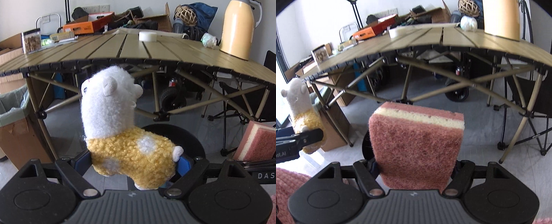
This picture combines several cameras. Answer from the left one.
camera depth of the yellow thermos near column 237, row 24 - 375 mm
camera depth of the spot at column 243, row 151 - 152 mm
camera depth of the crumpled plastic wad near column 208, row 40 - 472 mm
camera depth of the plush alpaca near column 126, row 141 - 121 mm
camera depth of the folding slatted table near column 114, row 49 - 316 mm
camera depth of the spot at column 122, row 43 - 395 mm
